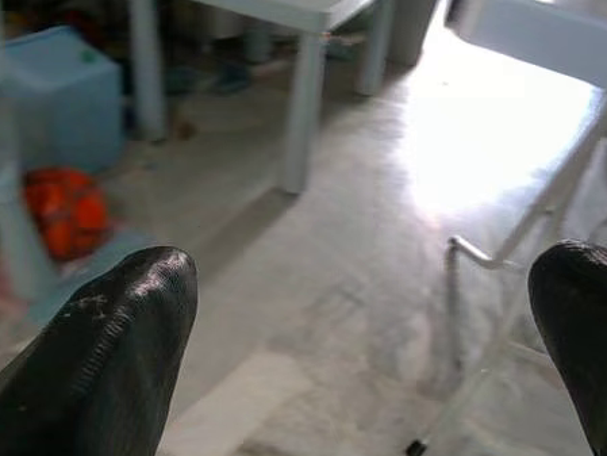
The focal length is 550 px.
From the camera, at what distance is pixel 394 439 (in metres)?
0.917

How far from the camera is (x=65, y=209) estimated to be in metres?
1.053

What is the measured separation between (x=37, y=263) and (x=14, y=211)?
0.386ft

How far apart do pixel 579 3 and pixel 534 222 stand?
0.581m

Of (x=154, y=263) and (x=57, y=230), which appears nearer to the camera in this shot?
(x=154, y=263)

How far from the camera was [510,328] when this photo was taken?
3.030 ft

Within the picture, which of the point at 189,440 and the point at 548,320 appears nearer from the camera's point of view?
the point at 548,320

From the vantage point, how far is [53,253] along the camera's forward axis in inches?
42.36

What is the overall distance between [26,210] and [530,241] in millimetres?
1116

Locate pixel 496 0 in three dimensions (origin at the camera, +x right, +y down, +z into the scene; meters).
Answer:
(0.133, -0.157, 0.377)

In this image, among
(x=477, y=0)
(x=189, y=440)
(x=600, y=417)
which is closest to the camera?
(x=600, y=417)

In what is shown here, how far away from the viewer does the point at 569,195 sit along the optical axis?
2.739 feet

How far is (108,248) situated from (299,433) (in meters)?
0.576

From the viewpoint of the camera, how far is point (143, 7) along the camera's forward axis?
1.321 meters

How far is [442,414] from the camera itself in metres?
0.921

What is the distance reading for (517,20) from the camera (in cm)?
37.8

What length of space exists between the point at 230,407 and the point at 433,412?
357 millimetres

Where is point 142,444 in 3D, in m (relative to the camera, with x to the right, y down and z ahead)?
(-0.022, 0.030, 0.076)

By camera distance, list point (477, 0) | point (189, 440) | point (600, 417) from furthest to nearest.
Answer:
point (189, 440) > point (477, 0) > point (600, 417)

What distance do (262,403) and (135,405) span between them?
917 mm

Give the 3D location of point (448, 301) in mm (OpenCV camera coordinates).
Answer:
(314, 158, 1176)

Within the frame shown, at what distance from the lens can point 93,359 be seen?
0.064 metres

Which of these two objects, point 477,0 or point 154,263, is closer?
point 154,263
